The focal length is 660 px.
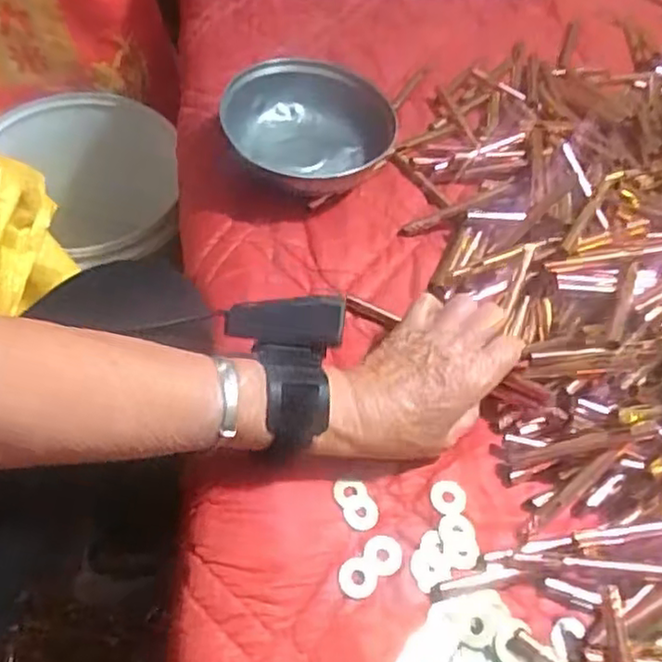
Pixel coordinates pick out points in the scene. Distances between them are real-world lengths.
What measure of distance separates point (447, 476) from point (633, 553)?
11.4 cm

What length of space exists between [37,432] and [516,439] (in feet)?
0.96

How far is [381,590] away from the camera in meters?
0.39

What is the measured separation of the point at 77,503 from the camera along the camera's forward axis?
27.14 inches

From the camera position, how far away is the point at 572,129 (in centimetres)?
61.8

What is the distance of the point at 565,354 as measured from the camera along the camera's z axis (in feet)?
1.50

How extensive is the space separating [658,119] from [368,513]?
18.75 inches

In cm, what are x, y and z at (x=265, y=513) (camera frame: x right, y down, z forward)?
(-4.0, 11.0, 40.5)

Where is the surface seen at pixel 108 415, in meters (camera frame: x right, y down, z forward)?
(-0.117, 0.044, 0.346)

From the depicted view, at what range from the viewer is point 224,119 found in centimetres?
51.9

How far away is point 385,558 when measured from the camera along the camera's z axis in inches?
15.89

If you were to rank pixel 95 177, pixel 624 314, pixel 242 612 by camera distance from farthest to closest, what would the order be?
pixel 95 177, pixel 624 314, pixel 242 612

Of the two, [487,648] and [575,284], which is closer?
[487,648]

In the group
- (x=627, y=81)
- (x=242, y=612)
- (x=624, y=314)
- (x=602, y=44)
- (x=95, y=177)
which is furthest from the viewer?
(x=95, y=177)

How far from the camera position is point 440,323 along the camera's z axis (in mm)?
439

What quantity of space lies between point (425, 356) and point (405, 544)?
0.12 m

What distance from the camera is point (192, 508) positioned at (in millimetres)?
404

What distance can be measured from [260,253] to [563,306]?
23.3 cm

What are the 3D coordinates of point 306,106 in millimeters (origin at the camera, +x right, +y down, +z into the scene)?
(-23, -208, 604)

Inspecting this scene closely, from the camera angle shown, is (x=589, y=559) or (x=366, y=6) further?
(x=366, y=6)

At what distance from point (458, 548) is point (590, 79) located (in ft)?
1.73

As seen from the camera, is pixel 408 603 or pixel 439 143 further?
pixel 439 143

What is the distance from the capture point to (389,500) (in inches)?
16.82
